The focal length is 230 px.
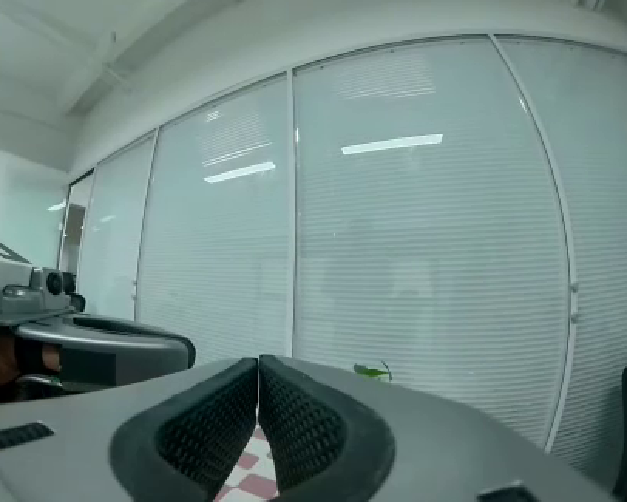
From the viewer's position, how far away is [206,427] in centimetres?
6.8

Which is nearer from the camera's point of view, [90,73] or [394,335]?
[394,335]

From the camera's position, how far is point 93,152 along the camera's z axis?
5.563ft

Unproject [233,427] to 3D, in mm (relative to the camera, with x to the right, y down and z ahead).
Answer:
(-29, 73, 80)

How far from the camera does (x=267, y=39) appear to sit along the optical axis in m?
1.16

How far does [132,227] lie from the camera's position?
130.6cm

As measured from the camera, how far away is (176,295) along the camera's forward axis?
1115 mm

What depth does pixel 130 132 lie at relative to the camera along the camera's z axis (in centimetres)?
147.9

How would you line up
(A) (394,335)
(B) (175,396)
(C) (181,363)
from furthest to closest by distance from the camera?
(A) (394,335) → (C) (181,363) → (B) (175,396)

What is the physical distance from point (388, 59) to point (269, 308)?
1.30 m

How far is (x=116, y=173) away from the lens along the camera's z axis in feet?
4.83

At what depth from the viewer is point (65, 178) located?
6.007ft

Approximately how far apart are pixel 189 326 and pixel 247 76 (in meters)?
1.49

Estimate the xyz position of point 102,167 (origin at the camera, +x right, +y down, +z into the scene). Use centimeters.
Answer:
(-198.2, -80.5, 158.2)

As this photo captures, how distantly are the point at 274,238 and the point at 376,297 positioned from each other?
0.48 metres

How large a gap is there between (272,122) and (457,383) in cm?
136.7

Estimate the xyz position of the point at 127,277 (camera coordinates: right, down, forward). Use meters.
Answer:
(-1.241, 0.195, 1.260)

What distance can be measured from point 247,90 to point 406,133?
92.1 cm

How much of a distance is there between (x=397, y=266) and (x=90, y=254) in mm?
2318

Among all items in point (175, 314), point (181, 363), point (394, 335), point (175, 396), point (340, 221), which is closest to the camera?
point (175, 396)

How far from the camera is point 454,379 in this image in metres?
0.75

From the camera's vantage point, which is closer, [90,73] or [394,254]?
[394,254]

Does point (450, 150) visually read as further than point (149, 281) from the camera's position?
No
